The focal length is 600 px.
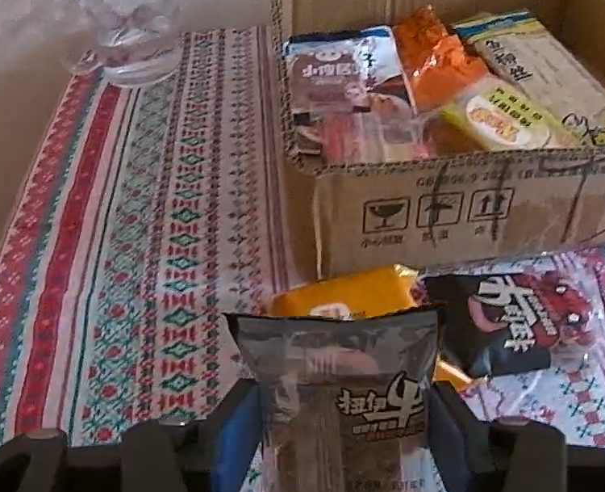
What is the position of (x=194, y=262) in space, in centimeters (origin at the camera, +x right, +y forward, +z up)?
(-5.4, 29.9, -0.8)

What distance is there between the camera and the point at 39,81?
0.493m

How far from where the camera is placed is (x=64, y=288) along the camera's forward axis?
28.7 cm

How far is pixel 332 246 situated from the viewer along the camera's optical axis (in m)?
0.265

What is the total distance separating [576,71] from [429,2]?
12.9 cm

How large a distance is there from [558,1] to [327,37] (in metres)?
0.215

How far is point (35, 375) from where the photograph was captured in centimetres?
25.1

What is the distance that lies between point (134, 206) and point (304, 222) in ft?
0.385

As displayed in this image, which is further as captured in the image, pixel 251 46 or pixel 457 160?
pixel 251 46

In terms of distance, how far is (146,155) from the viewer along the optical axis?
1.193ft

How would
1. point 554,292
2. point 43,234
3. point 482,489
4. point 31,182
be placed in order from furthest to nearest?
point 31,182 > point 43,234 > point 554,292 > point 482,489

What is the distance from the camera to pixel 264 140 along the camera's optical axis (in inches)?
14.67

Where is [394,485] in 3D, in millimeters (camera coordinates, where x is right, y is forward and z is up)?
(20, 124, -53)

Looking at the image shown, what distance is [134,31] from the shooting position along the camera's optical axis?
1.326 feet

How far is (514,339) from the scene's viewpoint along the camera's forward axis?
0.785ft

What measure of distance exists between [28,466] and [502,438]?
3.06 inches

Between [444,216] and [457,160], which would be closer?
[457,160]

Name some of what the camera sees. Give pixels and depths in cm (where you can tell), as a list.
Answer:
- tablecloth (110, 234): 31.5 cm
- orange packet (352, 293): 24.1 cm
- cardboard box (514, 201): 25.8 cm
- black-red packet (514, 326): 24.3 cm
- dark clear-window beef jerky packet (344, 420)
- glass mug (131, 15)
